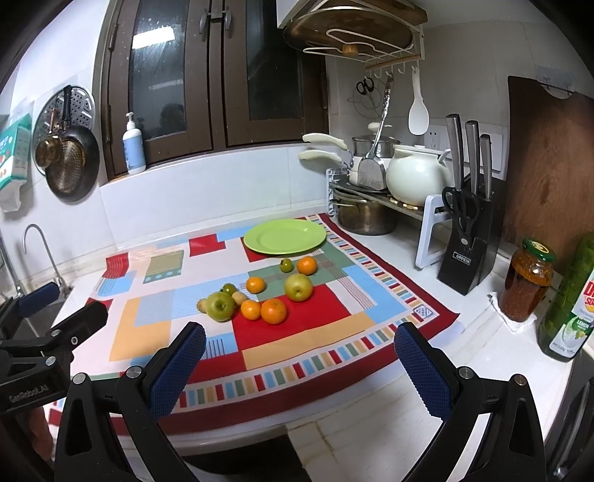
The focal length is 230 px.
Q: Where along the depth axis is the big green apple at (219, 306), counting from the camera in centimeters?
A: 34.6 cm
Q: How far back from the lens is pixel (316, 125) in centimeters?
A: 70.9 cm
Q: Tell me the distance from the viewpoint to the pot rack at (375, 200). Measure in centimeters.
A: 53.3 cm
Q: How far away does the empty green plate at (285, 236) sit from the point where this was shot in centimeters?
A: 64.0 cm
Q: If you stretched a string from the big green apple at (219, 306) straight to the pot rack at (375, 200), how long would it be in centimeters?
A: 42.5 cm
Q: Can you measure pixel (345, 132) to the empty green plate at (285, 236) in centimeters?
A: 41.4 cm
